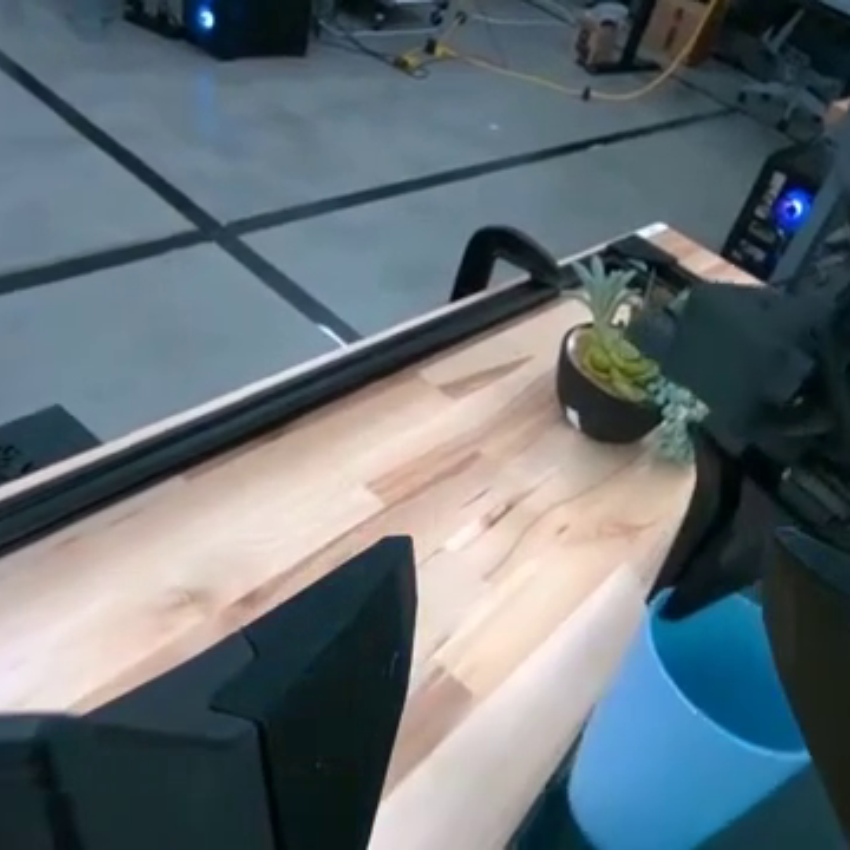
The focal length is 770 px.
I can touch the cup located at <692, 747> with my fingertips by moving 54 mm right, 147 mm down and 125 mm forward.
